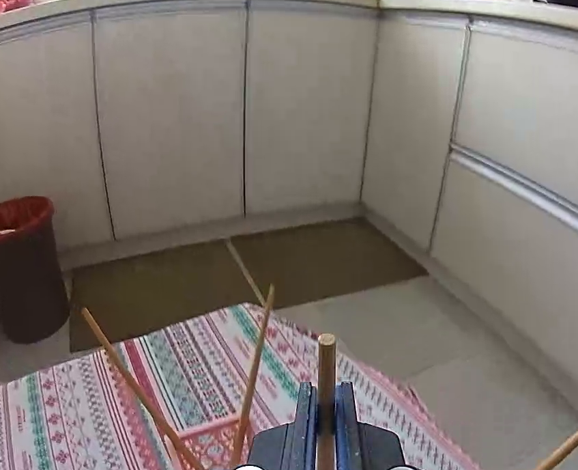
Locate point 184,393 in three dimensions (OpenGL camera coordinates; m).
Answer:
(-0.128, -0.184, -0.466)

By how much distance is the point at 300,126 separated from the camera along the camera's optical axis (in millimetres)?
1244

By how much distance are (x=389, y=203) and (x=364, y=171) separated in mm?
167

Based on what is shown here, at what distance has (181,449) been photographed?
287mm

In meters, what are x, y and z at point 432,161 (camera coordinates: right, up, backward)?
(0.374, 0.201, -1.059)

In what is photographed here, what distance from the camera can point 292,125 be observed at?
48.59 inches

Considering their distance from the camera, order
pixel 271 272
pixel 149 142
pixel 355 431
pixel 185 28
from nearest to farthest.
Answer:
1. pixel 355 431
2. pixel 185 28
3. pixel 149 142
4. pixel 271 272

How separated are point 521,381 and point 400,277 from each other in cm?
47.0

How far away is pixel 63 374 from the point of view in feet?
1.554

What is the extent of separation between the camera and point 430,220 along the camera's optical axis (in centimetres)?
110.9

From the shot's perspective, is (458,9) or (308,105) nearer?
(458,9)

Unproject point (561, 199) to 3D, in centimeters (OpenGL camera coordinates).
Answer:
(52.4, 8.7, -69.7)

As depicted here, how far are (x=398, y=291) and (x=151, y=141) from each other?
0.793m

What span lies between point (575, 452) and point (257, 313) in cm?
69.8

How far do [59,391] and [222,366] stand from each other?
221 mm

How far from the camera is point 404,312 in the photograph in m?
1.048

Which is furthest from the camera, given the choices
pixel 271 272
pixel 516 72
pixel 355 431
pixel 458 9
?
pixel 271 272

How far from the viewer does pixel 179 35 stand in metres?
0.992

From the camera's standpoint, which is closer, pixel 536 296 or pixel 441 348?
pixel 536 296

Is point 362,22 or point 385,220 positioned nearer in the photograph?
point 362,22

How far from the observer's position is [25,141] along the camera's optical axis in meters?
0.944

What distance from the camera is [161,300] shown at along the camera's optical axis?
1.064m

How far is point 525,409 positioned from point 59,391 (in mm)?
868
